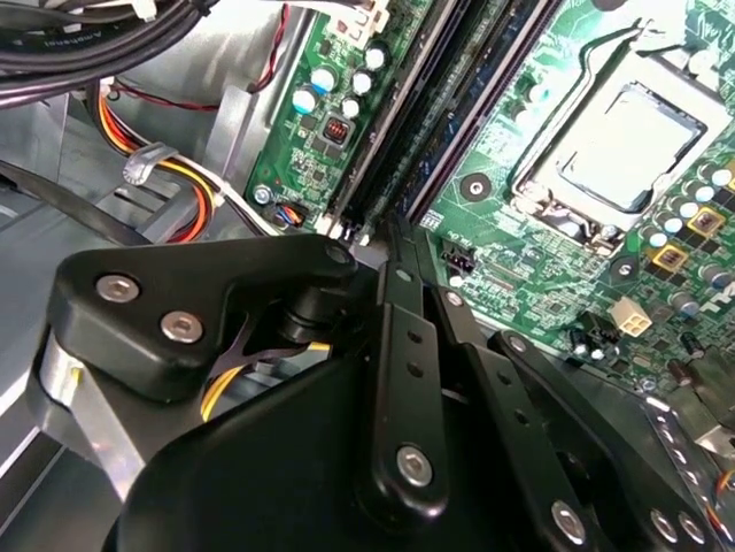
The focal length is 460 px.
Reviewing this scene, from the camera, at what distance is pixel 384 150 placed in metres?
0.16

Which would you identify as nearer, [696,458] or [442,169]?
[442,169]

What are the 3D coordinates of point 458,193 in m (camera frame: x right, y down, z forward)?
(0.037, -0.031, 0.181)

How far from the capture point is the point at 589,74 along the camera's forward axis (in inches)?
5.99

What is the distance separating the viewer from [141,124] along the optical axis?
7.41 inches

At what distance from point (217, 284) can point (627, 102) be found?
0.486 ft

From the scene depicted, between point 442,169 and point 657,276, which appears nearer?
point 442,169

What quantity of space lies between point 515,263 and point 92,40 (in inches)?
6.49

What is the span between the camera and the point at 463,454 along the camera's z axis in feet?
0.26

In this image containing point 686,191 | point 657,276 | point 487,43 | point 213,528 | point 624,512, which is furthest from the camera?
point 657,276

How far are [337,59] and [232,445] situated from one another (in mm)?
131

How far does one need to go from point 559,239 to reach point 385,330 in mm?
126

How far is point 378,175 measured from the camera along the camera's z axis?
17.1 cm

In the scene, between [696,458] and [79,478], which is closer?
[79,478]

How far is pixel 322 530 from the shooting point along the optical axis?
0.06m

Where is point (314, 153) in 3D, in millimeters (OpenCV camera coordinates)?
(-20, -46, 176)

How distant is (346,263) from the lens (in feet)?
0.37

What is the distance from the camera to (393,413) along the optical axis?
0.07 m

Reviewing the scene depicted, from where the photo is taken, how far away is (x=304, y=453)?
0.07m

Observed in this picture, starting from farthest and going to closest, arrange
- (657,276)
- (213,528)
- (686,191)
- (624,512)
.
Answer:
(657,276)
(686,191)
(624,512)
(213,528)

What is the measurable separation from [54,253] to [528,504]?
123 mm

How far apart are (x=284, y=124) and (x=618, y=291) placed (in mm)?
158

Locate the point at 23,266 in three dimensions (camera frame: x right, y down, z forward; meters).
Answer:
(-0.084, -0.001, 0.110)
